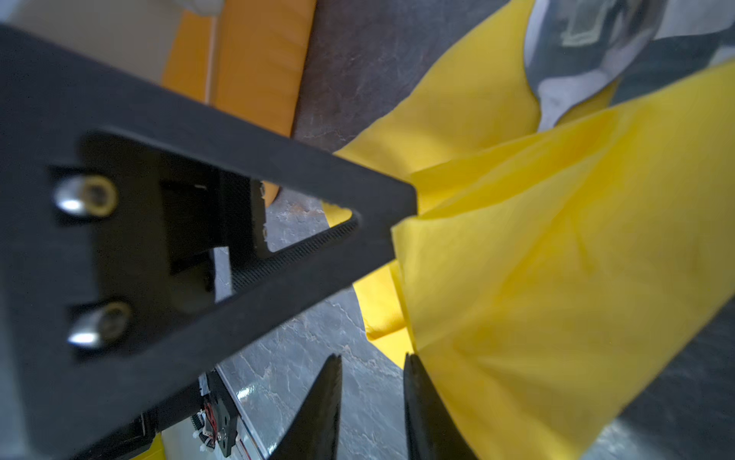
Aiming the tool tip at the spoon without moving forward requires 6.7 cm to the right and 9.9 cm up.
